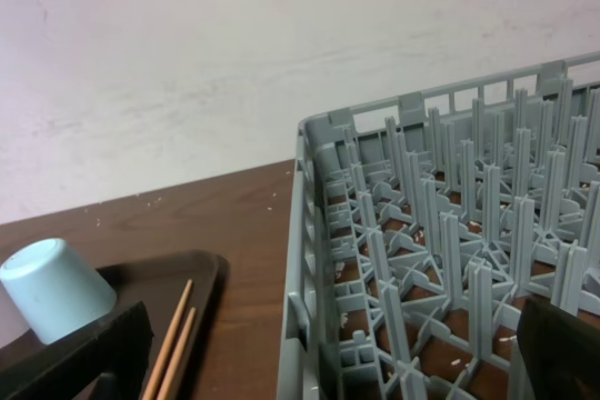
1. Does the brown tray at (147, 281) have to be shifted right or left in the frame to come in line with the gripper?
Right
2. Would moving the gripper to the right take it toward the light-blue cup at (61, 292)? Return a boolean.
False
